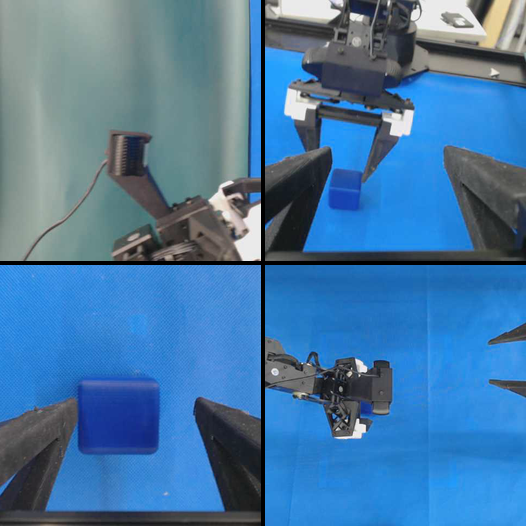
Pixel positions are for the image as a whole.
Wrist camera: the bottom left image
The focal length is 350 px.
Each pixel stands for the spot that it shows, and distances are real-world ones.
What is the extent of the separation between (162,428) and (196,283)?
3.40 inches

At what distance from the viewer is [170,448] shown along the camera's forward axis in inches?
8.19

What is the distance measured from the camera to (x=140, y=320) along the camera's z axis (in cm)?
20.0

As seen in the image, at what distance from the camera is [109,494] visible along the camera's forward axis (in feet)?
0.69

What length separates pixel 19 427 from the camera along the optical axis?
0.12 meters

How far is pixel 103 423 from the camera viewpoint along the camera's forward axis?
0.17m

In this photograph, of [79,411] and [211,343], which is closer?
[79,411]

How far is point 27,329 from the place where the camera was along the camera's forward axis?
19.8 centimetres

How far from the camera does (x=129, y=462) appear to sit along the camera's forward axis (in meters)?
0.21

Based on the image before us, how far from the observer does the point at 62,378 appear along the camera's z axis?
7.93 inches

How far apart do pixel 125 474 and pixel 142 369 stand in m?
0.06

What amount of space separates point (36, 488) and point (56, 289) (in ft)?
0.38

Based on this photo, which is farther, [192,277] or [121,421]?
[192,277]

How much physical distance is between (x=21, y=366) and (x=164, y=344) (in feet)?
0.28

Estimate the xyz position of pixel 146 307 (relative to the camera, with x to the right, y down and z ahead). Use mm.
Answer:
(9, -51, 199)

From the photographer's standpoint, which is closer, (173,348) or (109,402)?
(109,402)

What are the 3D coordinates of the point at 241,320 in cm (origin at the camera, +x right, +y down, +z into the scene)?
(6.5, -4.4, 20.2)
